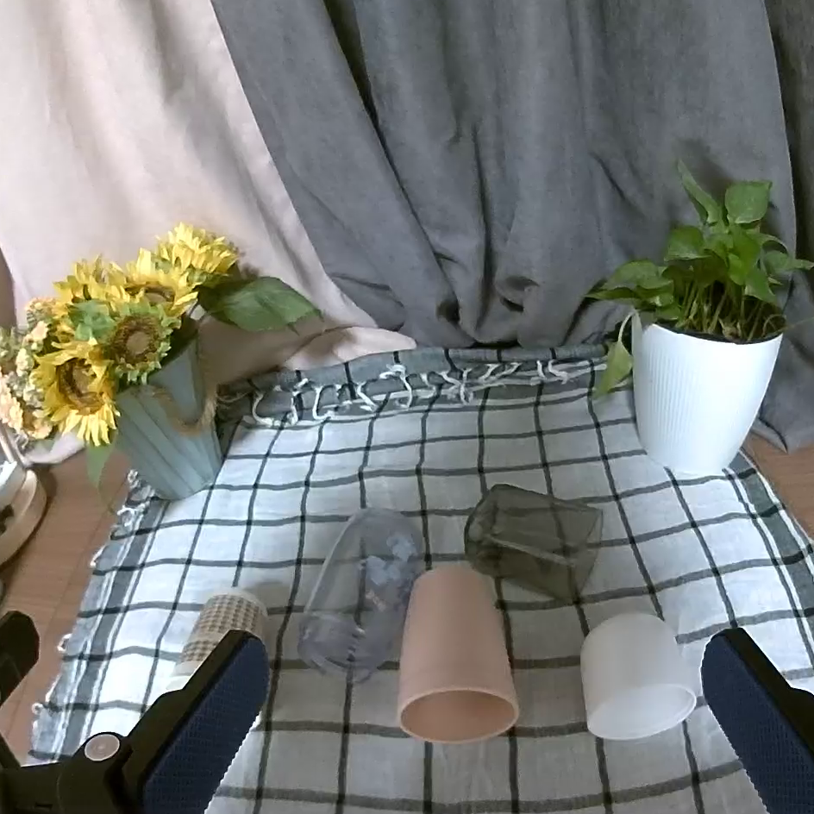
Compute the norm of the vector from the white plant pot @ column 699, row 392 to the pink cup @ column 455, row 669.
302 mm

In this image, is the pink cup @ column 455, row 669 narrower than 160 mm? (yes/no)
Yes

